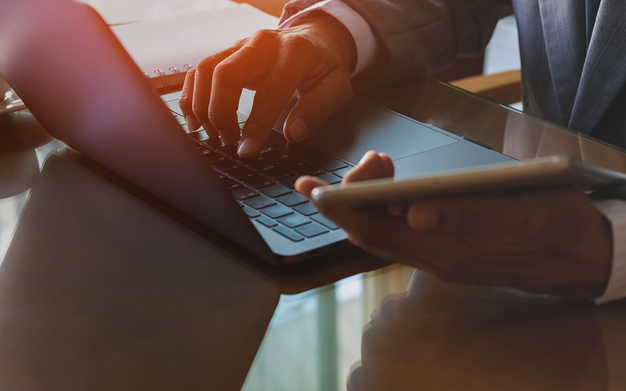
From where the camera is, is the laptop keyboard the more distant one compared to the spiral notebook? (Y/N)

N

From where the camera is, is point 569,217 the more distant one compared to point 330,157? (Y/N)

N

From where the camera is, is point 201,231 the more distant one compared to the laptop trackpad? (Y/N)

N

